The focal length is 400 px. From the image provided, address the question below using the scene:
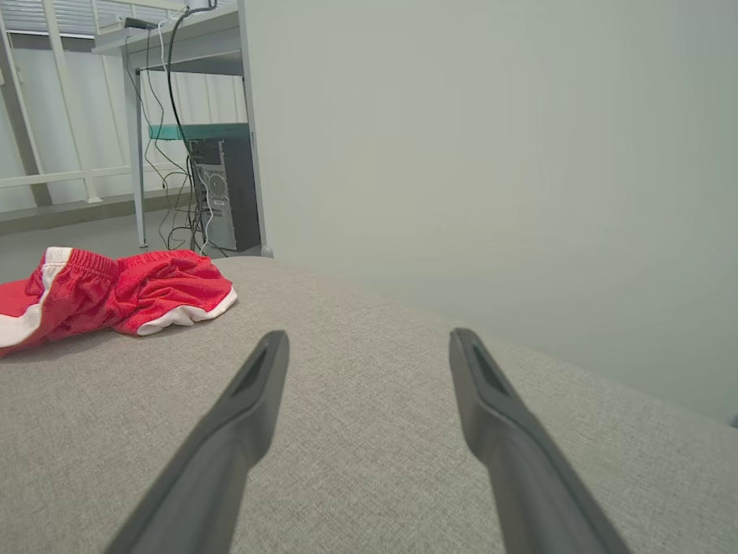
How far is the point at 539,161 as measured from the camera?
1.758 ft

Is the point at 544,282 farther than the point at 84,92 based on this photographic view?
No

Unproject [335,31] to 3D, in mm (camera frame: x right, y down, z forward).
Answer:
(-57, -415, 701)

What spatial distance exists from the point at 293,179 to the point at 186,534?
2.851ft

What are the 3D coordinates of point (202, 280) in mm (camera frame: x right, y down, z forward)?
(-152, 3, 363)

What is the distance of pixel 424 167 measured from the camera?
2.139 ft

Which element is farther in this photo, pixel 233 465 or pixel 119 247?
pixel 119 247

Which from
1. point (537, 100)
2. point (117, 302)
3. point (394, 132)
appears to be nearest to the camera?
point (117, 302)

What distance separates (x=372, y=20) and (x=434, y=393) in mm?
621

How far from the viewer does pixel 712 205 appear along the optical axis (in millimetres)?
427

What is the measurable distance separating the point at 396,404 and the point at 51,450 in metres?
0.188

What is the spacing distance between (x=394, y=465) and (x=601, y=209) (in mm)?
450

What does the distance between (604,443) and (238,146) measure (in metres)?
1.490

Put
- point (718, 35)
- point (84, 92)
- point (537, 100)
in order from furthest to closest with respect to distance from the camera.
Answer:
1. point (84, 92)
2. point (537, 100)
3. point (718, 35)

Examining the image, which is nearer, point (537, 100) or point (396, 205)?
point (537, 100)

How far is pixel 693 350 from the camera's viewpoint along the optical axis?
0.466m

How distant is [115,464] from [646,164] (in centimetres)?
56.2

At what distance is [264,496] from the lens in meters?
0.171

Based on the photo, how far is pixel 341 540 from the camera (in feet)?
0.499

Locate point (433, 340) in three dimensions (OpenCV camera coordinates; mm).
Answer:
(53, 53, 328)

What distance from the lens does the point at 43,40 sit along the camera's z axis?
1818 millimetres

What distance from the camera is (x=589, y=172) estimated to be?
500mm

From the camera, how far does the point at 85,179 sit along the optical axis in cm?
205.4
